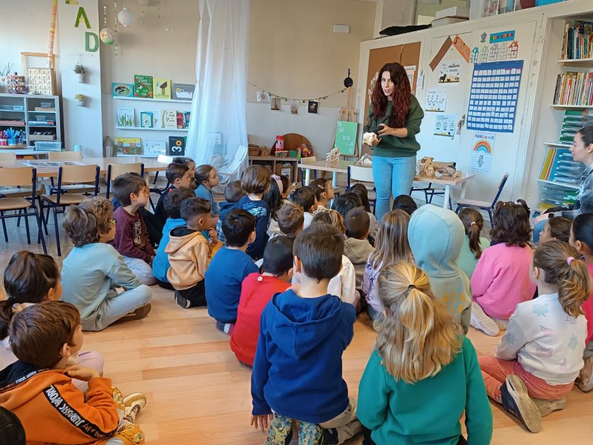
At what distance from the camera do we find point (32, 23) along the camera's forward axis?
269 inches

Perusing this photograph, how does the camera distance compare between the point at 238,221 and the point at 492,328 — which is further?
the point at 492,328

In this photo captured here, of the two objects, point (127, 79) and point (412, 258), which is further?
point (127, 79)

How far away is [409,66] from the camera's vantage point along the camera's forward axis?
24.4ft

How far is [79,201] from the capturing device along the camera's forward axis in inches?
171

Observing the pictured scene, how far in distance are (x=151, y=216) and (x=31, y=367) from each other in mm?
2526

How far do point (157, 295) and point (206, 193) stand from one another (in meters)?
1.07

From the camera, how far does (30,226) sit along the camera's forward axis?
491 cm

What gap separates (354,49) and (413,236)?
7.18 meters

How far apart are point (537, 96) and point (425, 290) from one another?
4.99m

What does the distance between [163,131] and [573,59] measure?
5489 mm

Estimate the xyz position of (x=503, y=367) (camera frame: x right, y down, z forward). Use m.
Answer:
(0.91, 0.64, 2.25)

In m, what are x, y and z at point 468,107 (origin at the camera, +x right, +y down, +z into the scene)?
(2.19, -1.47, 6.57)

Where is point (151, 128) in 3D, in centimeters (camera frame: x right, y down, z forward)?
(-223, -144, 765)

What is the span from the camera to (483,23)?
6193 mm

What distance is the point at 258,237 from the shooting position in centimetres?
344

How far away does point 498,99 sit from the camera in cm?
604

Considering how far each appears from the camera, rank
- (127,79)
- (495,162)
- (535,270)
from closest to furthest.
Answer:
(535,270), (495,162), (127,79)

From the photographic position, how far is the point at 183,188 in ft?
12.0

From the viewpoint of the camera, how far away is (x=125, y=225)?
3409mm

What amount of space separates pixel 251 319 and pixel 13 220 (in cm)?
398

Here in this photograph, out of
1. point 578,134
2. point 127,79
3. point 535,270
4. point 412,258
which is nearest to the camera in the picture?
point 535,270

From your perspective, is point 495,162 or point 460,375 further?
point 495,162
